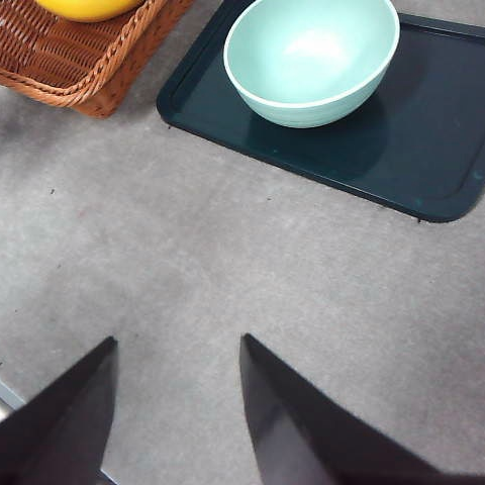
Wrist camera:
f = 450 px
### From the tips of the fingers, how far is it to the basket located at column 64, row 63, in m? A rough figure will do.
~0.42 m

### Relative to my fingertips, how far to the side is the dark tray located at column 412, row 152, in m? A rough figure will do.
0.17 m to the right

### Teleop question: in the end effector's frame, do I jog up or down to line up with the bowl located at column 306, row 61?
up

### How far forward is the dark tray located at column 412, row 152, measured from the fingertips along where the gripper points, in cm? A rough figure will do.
~22 cm

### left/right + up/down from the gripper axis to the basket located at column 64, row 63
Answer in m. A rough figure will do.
0.12 m to the left / 0.07 m up

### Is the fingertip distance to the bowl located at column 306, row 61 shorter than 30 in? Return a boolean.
true

